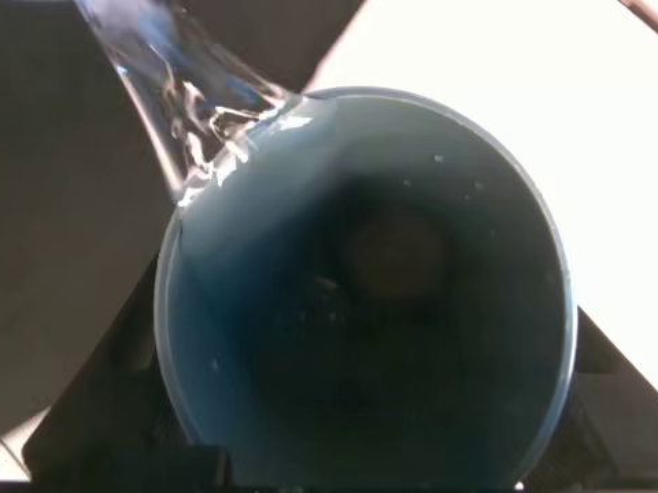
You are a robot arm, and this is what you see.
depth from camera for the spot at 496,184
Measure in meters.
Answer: 0.085 meters
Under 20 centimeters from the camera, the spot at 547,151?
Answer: no
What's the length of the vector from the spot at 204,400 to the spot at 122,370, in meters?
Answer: 0.016 meters
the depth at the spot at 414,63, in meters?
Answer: 0.412 meters
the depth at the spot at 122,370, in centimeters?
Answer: 7.7 centimeters
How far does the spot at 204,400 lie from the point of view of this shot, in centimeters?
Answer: 7.8 centimeters
